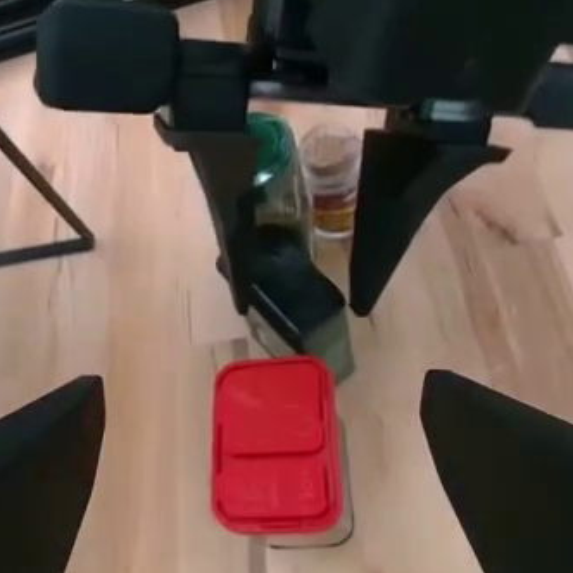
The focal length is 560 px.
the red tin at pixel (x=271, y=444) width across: 1.9in
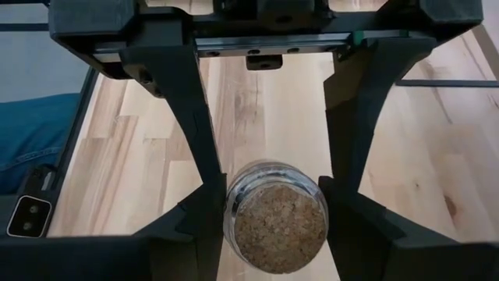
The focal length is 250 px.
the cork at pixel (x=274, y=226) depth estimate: 3.3in
